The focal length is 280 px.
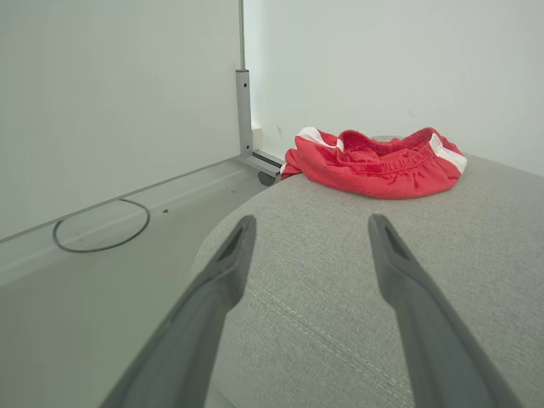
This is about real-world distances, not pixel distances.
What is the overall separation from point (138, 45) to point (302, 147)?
56.4 centimetres

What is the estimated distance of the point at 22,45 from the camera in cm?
57.2

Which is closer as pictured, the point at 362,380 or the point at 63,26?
the point at 362,380

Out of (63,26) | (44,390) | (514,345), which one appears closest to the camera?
(514,345)

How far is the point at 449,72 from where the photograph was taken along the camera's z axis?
0.592 meters

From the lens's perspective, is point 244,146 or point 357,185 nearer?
point 357,185

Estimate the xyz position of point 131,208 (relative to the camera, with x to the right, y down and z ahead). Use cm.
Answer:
(-43.7, 1.6, 91.5)

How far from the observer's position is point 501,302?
207mm

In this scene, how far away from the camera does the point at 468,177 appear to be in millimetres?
372

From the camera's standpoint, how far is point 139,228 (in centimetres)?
86.1

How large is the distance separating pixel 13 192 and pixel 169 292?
400mm

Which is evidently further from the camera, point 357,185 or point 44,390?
point 44,390

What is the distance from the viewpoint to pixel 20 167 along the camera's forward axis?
2.109 feet

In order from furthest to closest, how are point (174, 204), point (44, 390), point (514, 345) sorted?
point (174, 204)
point (44, 390)
point (514, 345)

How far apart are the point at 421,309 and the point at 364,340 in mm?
171

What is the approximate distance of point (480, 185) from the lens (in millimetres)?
351

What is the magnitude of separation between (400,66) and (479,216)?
0.526m

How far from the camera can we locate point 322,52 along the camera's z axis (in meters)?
0.796

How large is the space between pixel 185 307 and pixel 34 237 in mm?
876

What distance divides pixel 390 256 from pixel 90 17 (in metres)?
0.806

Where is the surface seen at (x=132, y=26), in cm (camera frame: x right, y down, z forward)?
(-32.5, -41.8, 68.7)

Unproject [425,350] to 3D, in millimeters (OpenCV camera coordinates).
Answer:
(36, 34, 58)

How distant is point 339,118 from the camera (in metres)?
0.830
